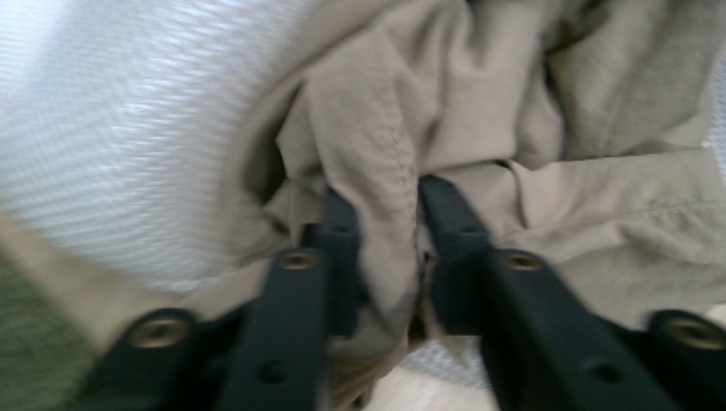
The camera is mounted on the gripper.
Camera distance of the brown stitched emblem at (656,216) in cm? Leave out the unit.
Brown stitched emblem not found.
Point to a tan garment.
(480,129)
